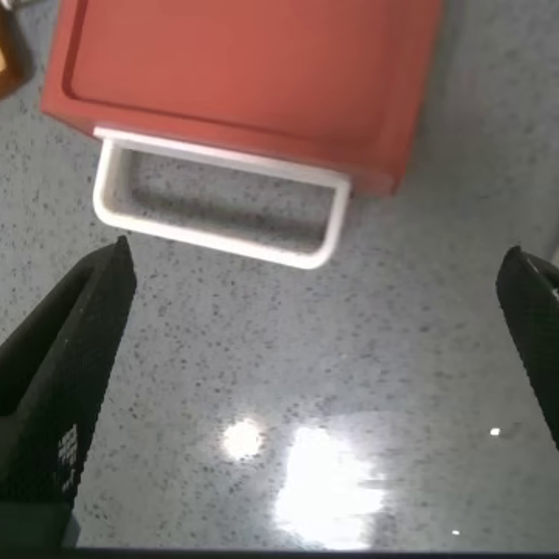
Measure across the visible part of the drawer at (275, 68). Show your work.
Real size ~ 19.4 cm
Endpoints: (57, 24), (421, 99)
Apparent size = sqrt((421 - 57)**2 + (99 - 24)**2) = 372 px
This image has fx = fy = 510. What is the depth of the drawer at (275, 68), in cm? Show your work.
Distance from the camera = focal length * real size / apparent size = 510 * 19.4 / 372 = 26.6 cm
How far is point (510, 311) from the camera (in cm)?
12.0
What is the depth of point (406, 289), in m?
0.31
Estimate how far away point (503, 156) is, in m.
0.30
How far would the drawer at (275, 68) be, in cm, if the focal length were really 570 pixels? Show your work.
Distance from the camera = focal length * real size / apparent size = 570 * 19.4 / 372 = 29.7 cm
